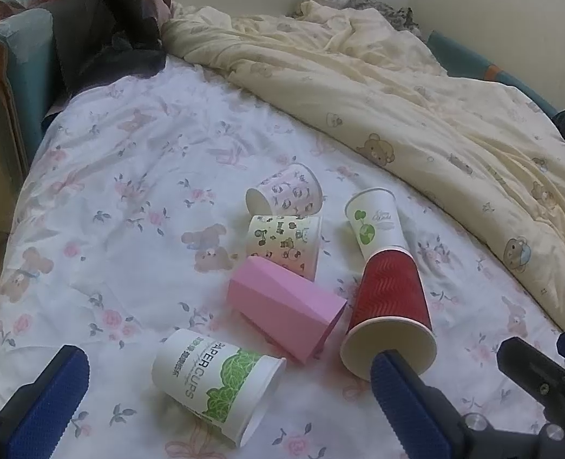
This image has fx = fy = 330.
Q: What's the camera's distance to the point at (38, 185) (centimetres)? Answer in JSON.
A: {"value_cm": 34}
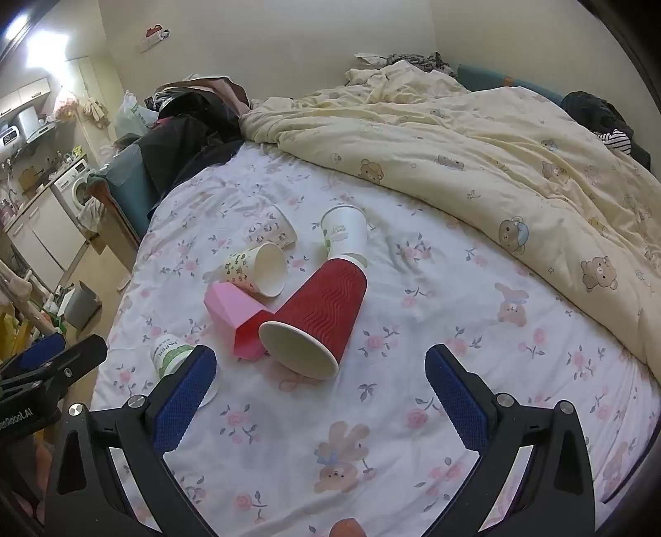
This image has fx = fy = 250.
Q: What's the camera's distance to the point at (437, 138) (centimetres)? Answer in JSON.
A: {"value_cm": 45}
